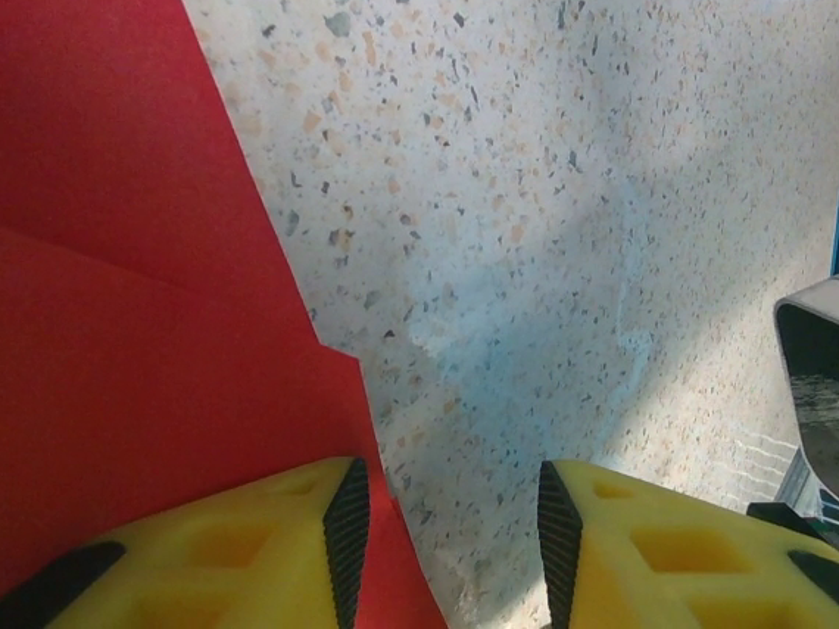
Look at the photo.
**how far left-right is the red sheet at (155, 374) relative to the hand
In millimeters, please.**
Left by 35mm

